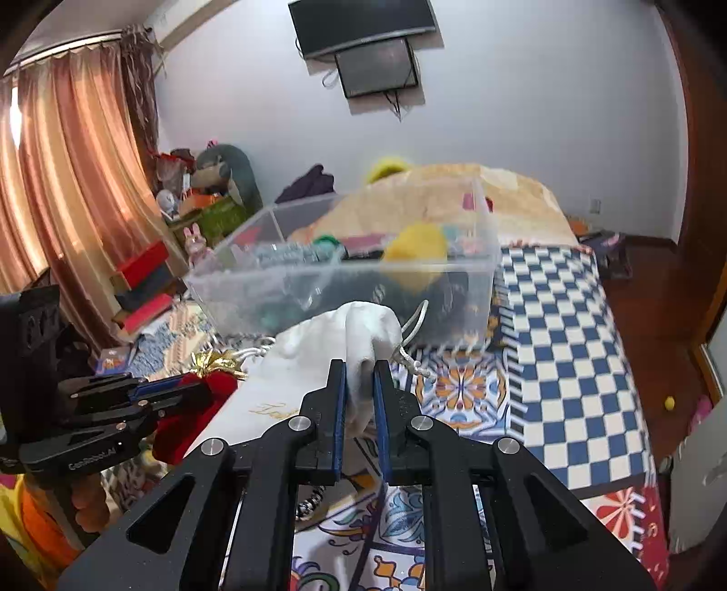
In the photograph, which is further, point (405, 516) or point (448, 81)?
point (448, 81)

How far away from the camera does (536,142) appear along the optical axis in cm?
110.7

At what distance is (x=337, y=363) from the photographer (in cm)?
10.8

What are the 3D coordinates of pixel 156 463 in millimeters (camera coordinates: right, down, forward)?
(-152, 124, 147)

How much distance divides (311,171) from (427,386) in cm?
106.4

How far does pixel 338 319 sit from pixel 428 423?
0.08 metres

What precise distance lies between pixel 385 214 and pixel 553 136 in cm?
151.2

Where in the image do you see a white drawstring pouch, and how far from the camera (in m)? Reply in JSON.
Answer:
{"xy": [317, 363], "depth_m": 0.140}

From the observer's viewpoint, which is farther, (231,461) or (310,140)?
(310,140)

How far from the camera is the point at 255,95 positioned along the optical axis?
132.6cm

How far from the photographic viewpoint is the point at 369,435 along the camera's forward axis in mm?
154

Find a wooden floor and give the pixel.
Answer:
(654,328)

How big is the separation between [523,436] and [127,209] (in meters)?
2.10

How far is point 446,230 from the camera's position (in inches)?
11.28

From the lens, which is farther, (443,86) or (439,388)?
(443,86)

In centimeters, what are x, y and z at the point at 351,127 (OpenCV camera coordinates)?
(-1.9, -97.8, 136.6)

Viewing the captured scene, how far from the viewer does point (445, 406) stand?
0.518 ft

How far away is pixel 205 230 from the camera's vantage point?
1477mm

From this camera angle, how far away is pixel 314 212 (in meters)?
0.33
